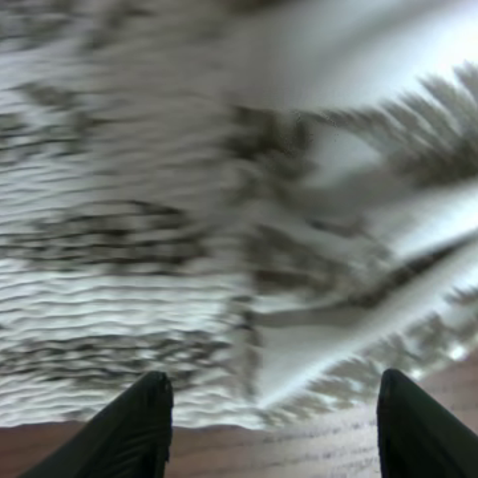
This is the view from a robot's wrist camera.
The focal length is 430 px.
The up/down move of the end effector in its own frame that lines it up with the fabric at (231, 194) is 1 inch up.
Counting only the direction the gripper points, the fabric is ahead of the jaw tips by 2 inches.
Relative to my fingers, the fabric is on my left.
